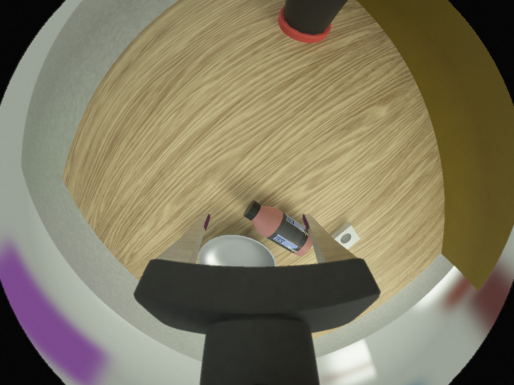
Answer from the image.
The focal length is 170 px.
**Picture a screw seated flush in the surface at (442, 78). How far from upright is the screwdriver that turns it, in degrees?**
90

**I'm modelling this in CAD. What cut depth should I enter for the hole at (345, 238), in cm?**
1.3

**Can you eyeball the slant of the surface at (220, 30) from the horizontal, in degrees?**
0

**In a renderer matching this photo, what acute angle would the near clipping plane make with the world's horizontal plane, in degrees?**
19

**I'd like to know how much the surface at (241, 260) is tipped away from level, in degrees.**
0

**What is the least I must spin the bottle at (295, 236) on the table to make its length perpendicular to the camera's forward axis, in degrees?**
36

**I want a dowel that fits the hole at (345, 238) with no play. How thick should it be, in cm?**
2.5

